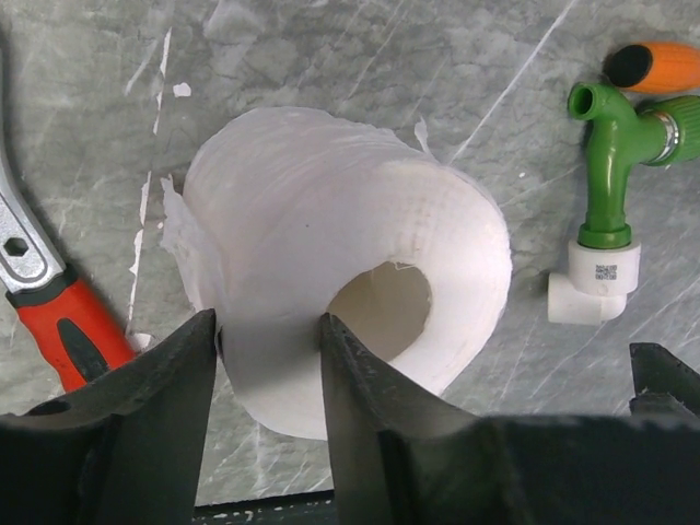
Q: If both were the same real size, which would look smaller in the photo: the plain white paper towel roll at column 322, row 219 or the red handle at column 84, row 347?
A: The red handle
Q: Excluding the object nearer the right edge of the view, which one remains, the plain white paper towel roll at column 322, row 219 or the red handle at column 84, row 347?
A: The red handle
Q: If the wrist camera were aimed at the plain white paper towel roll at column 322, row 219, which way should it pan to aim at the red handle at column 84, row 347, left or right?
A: Left
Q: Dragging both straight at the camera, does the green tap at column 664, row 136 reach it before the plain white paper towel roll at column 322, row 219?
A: No
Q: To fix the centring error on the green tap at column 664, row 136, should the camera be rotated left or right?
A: Right
